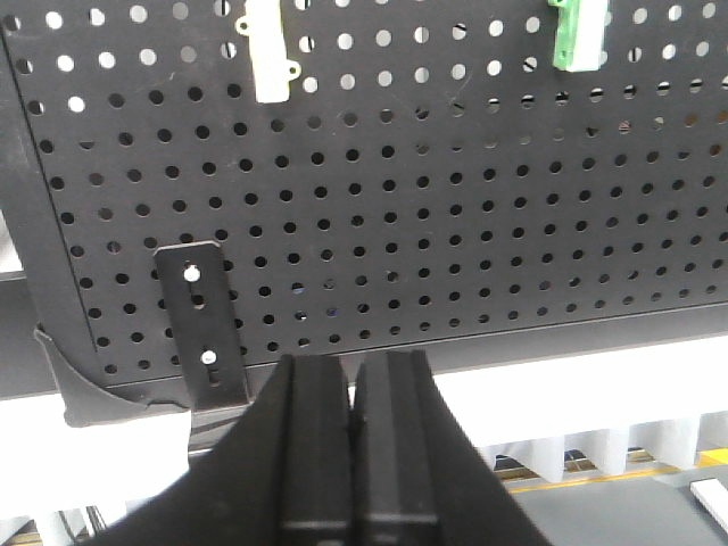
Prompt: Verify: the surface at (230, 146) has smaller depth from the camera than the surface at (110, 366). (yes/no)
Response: Yes

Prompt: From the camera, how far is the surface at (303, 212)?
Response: In this image, the depth of the surface at (303, 212) is roughly 260 millimetres.

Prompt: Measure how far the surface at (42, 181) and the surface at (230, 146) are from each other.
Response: The 3D distance between the surface at (42, 181) and the surface at (230, 146) comes to 80 millimetres.

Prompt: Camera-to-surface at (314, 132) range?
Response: The z-distance from the camera to the surface at (314, 132) is 245 millimetres.

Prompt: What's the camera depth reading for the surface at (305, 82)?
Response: The picture puts the surface at (305, 82) at a depth of 237 millimetres.

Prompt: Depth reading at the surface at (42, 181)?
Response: The distance between the lens and the surface at (42, 181) is 237 millimetres.

